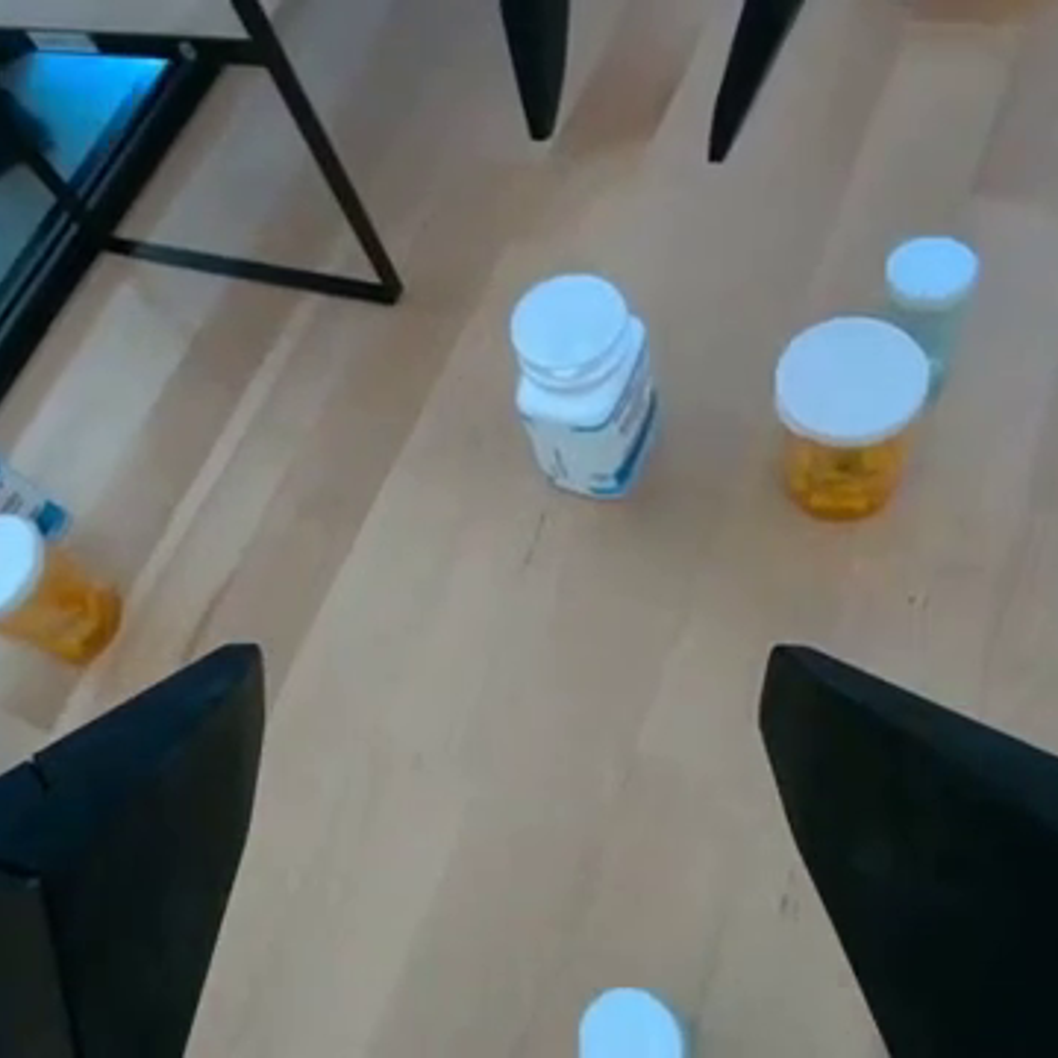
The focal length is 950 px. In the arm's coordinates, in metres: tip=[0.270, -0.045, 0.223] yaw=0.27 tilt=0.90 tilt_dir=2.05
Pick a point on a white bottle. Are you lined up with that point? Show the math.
White bottle: pixel (586, 383)
Spot straight below the gripper: (639, 953)
Error right in the picture: about 0.005 m (measured in the arm's xy plane; from this camera angle, the point appears left of the landing spot)
Error up in the picture: about 0.169 m
Picture right, in the arm's axes = (cos(yaw), sin(yaw)) = (cos(0.27), sin(0.27)) = (0.964, 0.267)
Picture up, in the arm's axes = (-sin(yaw), cos(yaw)) = (-0.267, 0.964)
Move = error right * picture right + error up * picture up = 0.005 * (0.964, 0.267) + 0.169 * (-0.267, 0.964) = (-0.040, 0.164) m
Target = tip + move = (0.270, -0.045) + (-0.040, 0.164) = (0.230, 0.119) m
Distance to move = sqrt((-0.040)^2 + 0.164^2) = 0.169 m
Lined up (within 0.02 m)? 0.169 >= 0.02, so no
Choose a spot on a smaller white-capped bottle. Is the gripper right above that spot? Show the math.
Smaller white-capped bottle: pixel (933, 265)
Spot straight below the gripper: (639, 953)
Error right in the picture: about 0.122 m
Error up in the picture: about 0.198 m
Picture right, in the arm's axes = (cos(yaw), sin(yaw)) = (cos(0.27), sin(0.27)) = (0.964, 0.267)
Picture up, in the arm's axes = (-sin(yaw), cos(yaw)) = (-0.267, 0.964)
Move = error right * picture right + error up * picture up = 0.122 * (0.964, 0.267) + 0.198 * (-0.267, 0.964) = (0.065, 0.223) m
Target = tip + move = (0.270, -0.045) + (0.065, 0.223) = (0.335, 0.178) m
Distance to move = sqrt(0.065^2 + 0.223^2) = 0.232 m
Lined up (within 0.02 m)? 0.232 >= 0.02, so no
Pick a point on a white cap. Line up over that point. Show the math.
White cap: pixel (856, 365)
Spot straight below the gripper: (639, 953)
Error right in the picture: about 0.090 m
Error up in the picture: about 0.161 m
Picture right, in the arm's axes = (cos(yaw), sin(yaw)) = (cos(0.27), sin(0.27)) = (0.964, 0.267)
Picture up, in the arm's axes = (-sin(yaw), cos(yaw)) = (-0.267, 0.964)
Move = error right * picture right + error up * picture up = 0.090 * (0.964, 0.267) + 0.161 * (-0.267, 0.964) = (0.044, 0.179) m
Target = tip + move = (0.270, -0.045) + (0.044, 0.179) = (0.314, 0.134) m
Distance to move = sqrt(0.044^2 + 0.179^2) = 0.184 m
Lined up before the move (within 0.02 m)? 0.184 >= 0.02, so no
